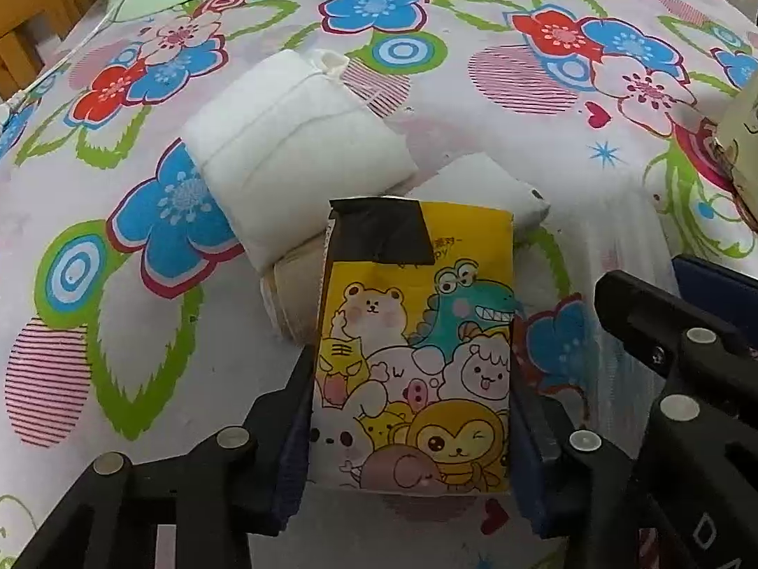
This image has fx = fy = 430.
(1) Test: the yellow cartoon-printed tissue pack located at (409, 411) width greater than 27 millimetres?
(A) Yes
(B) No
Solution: A
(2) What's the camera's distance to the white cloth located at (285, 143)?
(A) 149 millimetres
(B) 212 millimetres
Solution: A
